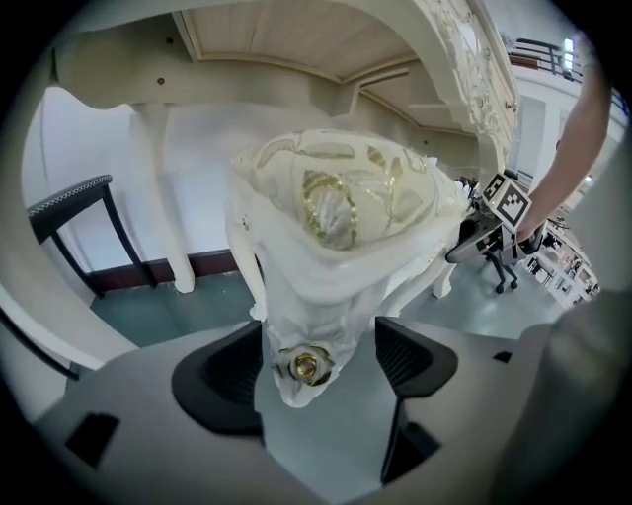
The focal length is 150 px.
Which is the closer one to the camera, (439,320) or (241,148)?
(241,148)

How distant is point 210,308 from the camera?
37.8cm

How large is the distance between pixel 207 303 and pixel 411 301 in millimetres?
751

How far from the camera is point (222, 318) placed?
0.365m

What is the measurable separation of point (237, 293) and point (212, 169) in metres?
0.385

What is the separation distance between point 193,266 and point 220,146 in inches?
15.75

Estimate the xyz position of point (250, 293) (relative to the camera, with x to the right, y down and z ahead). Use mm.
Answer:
(-230, 149, 457)

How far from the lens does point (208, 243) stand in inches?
17.03

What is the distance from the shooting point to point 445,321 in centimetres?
45.9

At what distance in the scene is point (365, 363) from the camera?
342 millimetres

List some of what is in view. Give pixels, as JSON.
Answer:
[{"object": "black chair", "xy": [70, 196]}, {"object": "stool", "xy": [336, 196]}, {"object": "white table", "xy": [295, 38]}]

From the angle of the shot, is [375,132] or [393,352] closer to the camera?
[393,352]

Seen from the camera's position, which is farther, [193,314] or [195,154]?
[193,314]

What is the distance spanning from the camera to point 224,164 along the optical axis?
0.330 metres

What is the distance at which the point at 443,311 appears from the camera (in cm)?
50.0

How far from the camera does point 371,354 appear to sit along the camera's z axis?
36.5 cm

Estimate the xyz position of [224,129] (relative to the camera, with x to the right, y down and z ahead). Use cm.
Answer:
(-23.7, -29.9, 27.2)

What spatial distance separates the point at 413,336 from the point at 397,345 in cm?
1.1
